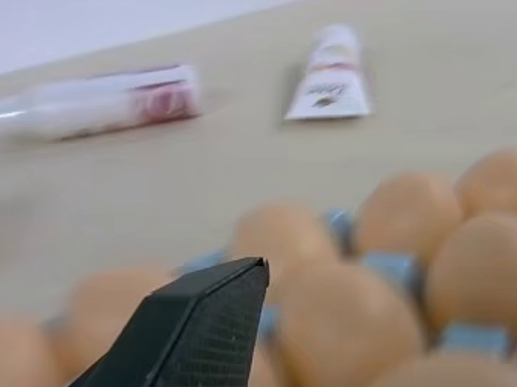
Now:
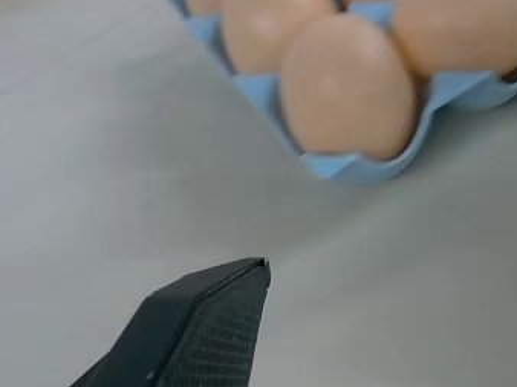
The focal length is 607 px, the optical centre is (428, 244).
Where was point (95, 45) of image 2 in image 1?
out of view
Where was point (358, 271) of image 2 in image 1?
out of view
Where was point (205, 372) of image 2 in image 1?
on the gripper
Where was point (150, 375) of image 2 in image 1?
on the gripper
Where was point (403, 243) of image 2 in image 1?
out of view
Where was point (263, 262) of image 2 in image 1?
on the gripper
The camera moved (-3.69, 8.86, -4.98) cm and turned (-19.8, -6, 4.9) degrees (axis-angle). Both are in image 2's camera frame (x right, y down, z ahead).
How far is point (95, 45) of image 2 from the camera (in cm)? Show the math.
In image 1: out of view, so can't triangulate
Depth by eye ≈ 31.5 cm
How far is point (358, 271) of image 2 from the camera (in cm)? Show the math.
In image 1: out of view, so can't triangulate
Depth by eye ≈ 18.3 cm
